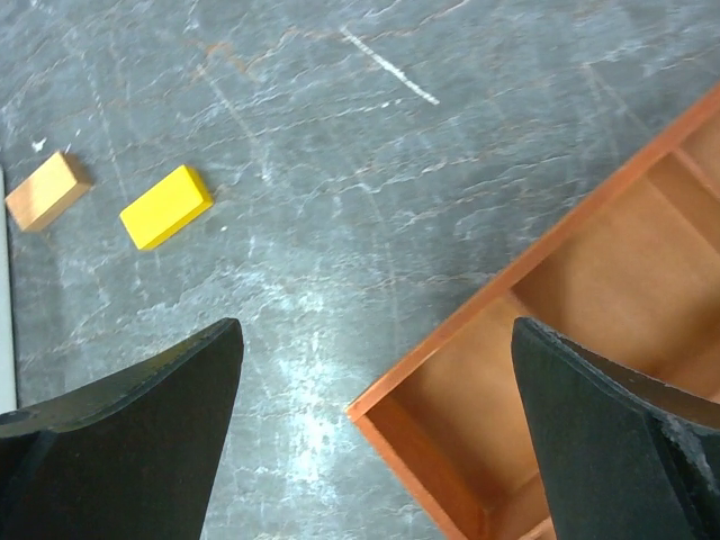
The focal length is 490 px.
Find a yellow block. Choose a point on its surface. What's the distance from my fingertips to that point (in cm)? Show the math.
Where the fingertips would meet: pixel (376, 326), depth ≈ 15.0 cm
Yellow block: pixel (176, 199), depth ≈ 27.2 cm
Forward = object depth - fingertip depth = 27.2 - 15.0 = 12.2 cm
Right of the fingertips ≈ -11.4 cm
Down from the fingertips ≈ -5.7 cm
Straight-line distance = √(forward² + right² + down²) = √(12.2² + (-11.4)² + (-5.7)²) = 17.6 cm
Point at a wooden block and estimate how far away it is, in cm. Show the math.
Position in the image: (56, 185)
Edges: (15, 220), (80, 163)
Apparent size = √((80 - 15)² + (220 - 163)²) = 86 px
Real size ≈ 5.4 cm
Distance = focal length · real size / apparent size = 490 · 5.4 / 86 = 30.8 cm
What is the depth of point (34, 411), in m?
0.080
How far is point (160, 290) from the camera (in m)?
0.289
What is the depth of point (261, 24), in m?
0.273
